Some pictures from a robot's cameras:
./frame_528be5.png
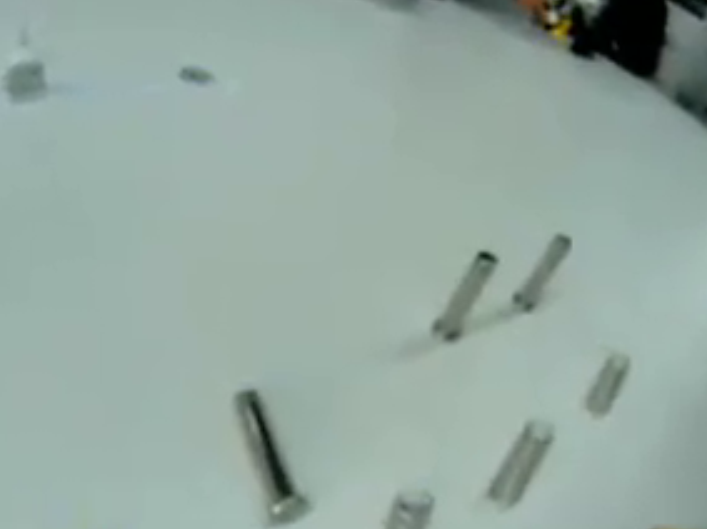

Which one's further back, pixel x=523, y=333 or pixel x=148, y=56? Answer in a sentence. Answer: Between pixel x=523, y=333 and pixel x=148, y=56, the one lying at greater depth is pixel x=148, y=56.
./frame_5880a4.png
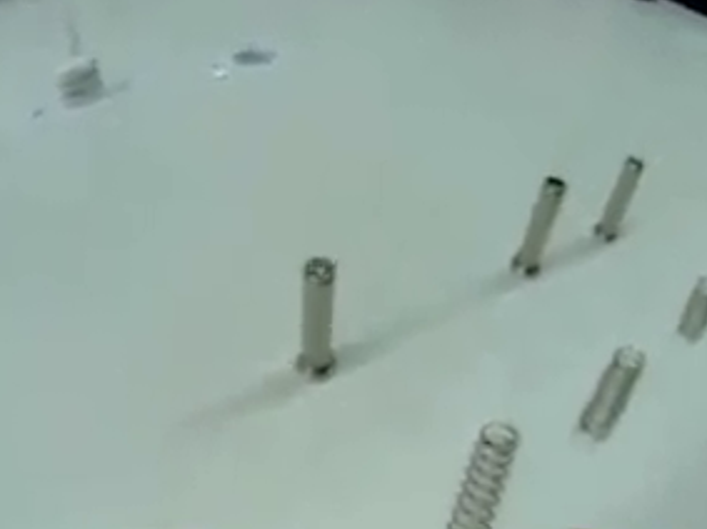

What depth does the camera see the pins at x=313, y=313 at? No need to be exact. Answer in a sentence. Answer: From the lens, the pins at x=313, y=313 are about 19 centimeters away.
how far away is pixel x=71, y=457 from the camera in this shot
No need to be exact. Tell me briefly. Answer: Pixel x=71, y=457 sits 18 centimeters from the camera.
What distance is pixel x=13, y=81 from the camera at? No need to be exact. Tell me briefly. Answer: The distance from the camera to pixel x=13, y=81 is 45 centimeters.
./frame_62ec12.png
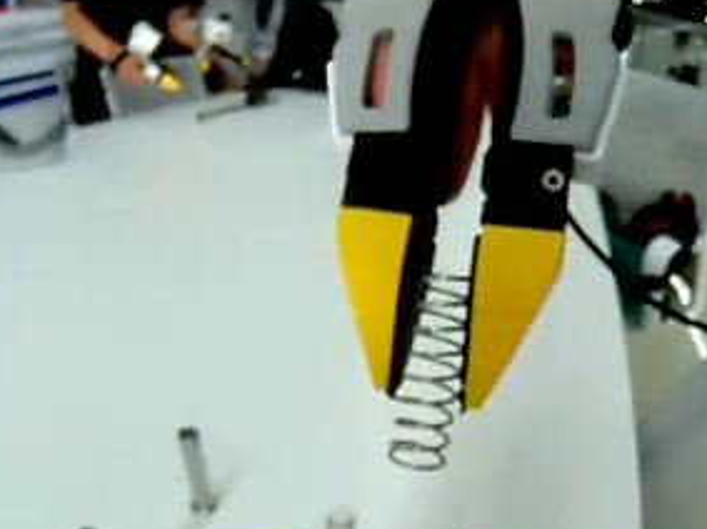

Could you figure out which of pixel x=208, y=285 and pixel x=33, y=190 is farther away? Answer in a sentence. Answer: Comparing pixel x=208, y=285 with pixel x=33, y=190, the object at greater depth is pixel x=33, y=190.
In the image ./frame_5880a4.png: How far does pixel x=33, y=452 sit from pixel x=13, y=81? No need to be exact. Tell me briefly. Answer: Going straight from pixel x=13, y=81 to pixel x=33, y=452 covers 44 centimeters.
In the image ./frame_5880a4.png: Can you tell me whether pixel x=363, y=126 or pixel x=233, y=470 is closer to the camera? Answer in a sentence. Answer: When pixel x=363, y=126 and pixel x=233, y=470 are compared by distance to the camera, the closer is pixel x=233, y=470.
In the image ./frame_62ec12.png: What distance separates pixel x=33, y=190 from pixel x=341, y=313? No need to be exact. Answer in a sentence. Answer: The direct distance between pixel x=33, y=190 and pixel x=341, y=313 works out to 59 centimeters.
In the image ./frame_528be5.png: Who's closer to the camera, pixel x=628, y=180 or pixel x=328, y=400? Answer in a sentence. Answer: Between pixel x=628, y=180 and pixel x=328, y=400, the one that comes first in depth is pixel x=328, y=400.
